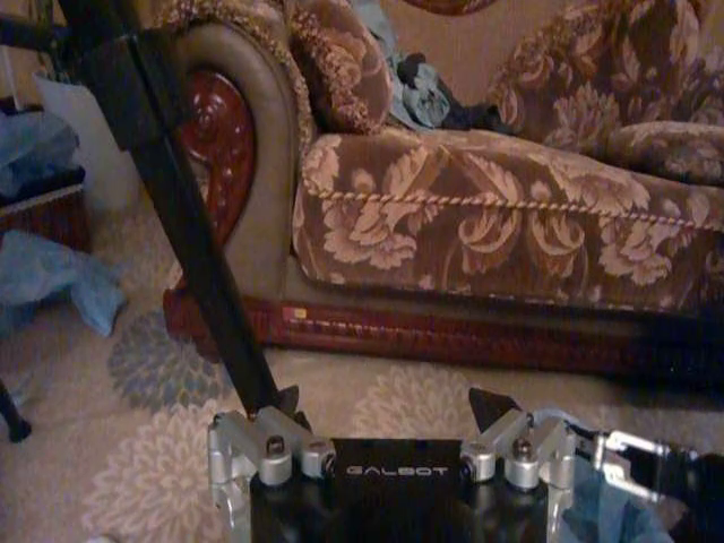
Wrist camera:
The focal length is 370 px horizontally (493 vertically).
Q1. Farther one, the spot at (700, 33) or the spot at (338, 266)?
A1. the spot at (700, 33)

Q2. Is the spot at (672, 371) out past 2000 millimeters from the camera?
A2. no

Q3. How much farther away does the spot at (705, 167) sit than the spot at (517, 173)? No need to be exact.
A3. around 198 millimeters

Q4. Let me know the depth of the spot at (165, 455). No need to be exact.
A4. around 746 millimeters

